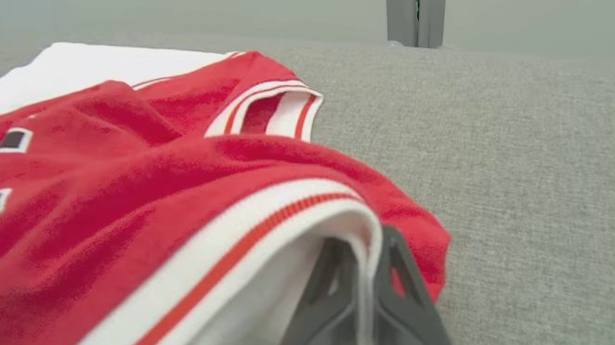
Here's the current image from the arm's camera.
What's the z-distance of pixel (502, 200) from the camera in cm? 18.8 centimeters
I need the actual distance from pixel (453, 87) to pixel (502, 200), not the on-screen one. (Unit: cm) 10.6 centimeters
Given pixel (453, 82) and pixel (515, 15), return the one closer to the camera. Pixel (453, 82)
